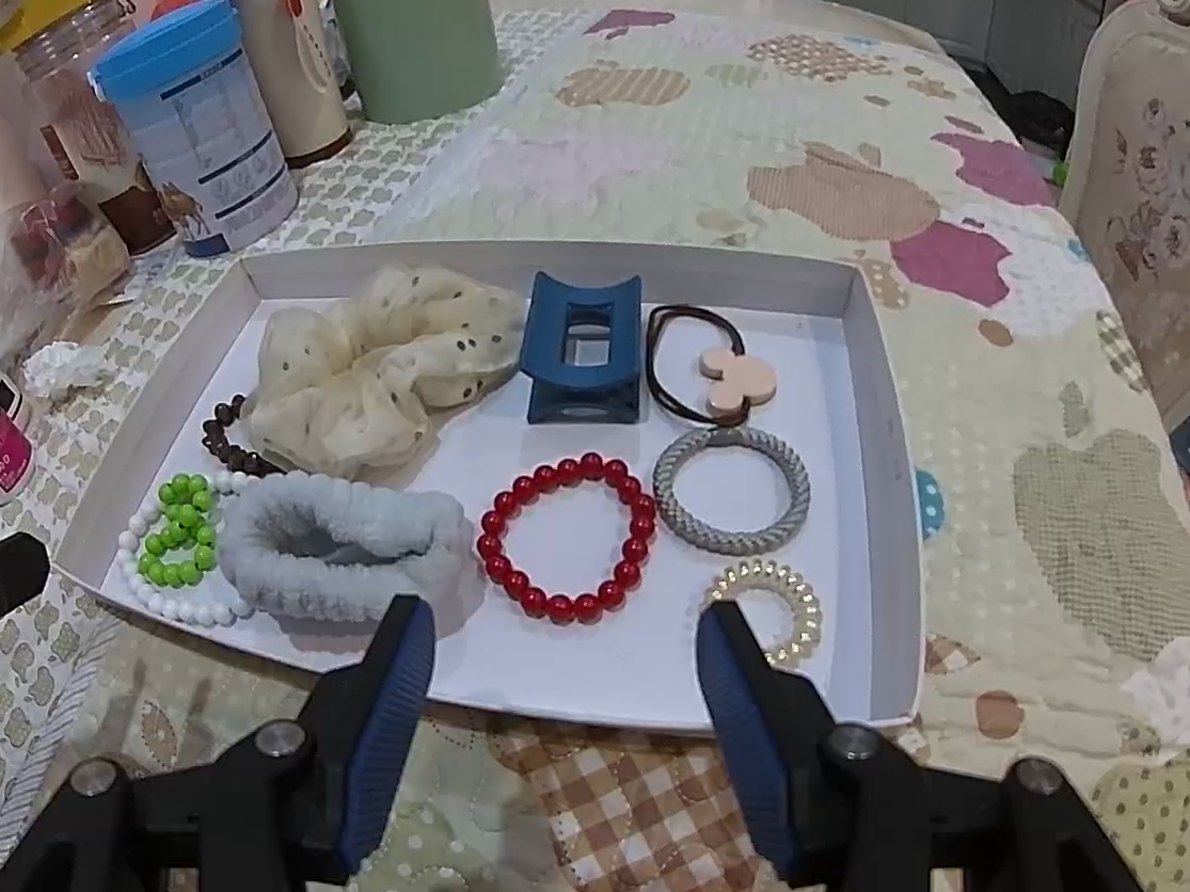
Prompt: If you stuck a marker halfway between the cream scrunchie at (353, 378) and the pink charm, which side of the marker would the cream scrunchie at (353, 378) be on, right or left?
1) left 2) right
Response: 1

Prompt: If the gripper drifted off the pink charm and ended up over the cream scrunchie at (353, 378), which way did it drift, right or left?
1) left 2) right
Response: 1

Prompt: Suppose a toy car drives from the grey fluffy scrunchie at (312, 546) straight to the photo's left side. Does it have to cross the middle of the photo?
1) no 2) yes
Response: 1

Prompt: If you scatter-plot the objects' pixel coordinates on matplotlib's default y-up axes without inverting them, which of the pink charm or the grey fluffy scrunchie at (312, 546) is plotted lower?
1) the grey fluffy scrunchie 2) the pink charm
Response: 2

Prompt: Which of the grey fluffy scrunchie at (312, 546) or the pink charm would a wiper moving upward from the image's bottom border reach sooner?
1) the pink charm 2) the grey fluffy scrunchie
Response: 2

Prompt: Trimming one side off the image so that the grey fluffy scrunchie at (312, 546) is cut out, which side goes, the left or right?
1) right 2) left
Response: 2

